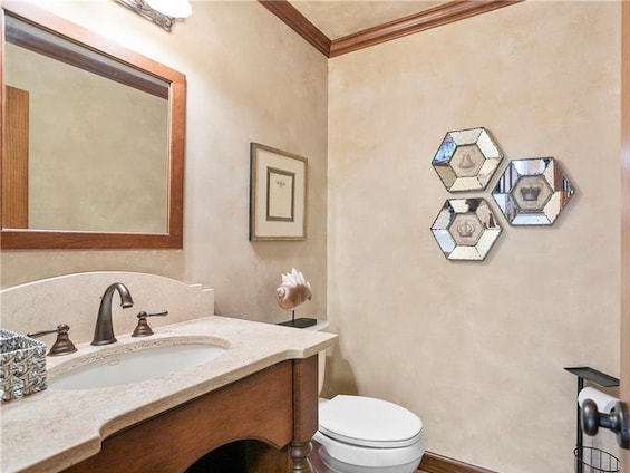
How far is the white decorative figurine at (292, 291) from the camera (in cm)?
162.8
